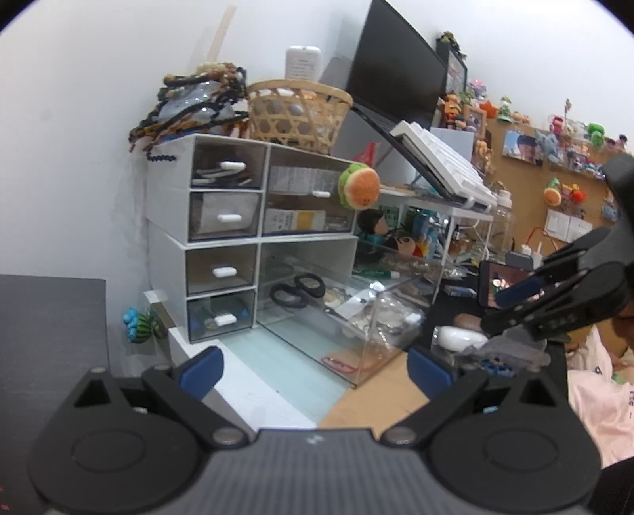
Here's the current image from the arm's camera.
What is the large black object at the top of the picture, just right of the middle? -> A computer monitor
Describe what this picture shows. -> A robot gripper faces a cluttered desk with a white storage unit of clear drawers, one of them pulled out, beside a monitor, a keyboard and many small toy figures.
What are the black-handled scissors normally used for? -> They are used for cutting things such as paper or tape.
Is the gap between the camera and the drawer seen at (349,313) smaller than 20 centimetres? -> No.
